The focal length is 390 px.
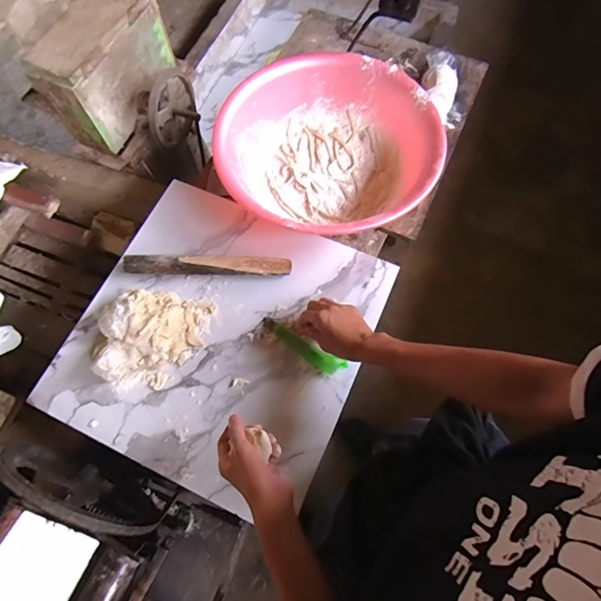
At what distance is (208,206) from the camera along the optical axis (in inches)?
30.79

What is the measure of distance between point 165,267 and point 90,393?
9.83 inches

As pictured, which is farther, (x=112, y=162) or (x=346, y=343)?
(x=112, y=162)

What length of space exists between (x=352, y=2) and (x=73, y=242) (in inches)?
75.94

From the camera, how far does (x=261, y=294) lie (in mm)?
715

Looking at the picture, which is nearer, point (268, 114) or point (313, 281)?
point (313, 281)

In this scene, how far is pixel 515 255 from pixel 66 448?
6.276 feet

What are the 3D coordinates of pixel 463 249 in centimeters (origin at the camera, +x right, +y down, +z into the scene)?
(76.9, -23.9, 183.5)

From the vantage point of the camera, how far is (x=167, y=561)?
74.0cm

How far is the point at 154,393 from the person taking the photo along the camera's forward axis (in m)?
0.656

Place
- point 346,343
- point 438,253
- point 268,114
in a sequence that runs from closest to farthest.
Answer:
point 346,343 → point 268,114 → point 438,253

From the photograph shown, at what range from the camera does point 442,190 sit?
5.684 feet

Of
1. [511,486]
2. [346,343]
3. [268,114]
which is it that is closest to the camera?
[511,486]

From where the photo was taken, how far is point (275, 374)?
2.177 ft

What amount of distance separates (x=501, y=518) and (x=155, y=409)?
1.716ft

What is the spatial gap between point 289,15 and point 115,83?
1828 millimetres

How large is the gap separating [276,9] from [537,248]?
1.963 m

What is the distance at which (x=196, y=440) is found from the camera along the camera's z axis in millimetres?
628

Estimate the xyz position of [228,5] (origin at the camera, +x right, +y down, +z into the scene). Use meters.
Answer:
(-0.362, -1.474, 1.938)

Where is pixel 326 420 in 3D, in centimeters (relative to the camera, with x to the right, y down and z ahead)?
(4.2, 19.7, 63.7)

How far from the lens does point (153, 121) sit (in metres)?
1.009

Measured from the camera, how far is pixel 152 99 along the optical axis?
98.0 centimetres

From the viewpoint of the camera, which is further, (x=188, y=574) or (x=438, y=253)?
(x=438, y=253)
